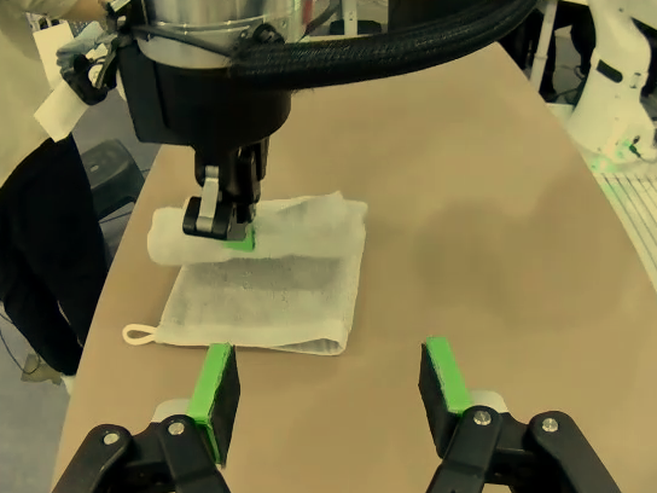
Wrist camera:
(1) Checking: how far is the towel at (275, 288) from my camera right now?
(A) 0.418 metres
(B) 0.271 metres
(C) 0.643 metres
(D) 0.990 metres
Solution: A
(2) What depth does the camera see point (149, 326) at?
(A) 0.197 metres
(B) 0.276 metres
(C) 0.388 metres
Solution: C
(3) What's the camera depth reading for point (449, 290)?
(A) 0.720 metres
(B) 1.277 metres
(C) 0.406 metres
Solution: C
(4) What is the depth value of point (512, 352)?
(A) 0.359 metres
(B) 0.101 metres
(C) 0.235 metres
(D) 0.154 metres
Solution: A
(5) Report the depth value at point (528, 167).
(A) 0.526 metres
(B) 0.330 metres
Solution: A
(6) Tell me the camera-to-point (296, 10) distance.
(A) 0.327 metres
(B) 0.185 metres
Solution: B
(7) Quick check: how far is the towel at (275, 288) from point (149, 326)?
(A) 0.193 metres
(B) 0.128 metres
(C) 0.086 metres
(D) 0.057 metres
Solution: B
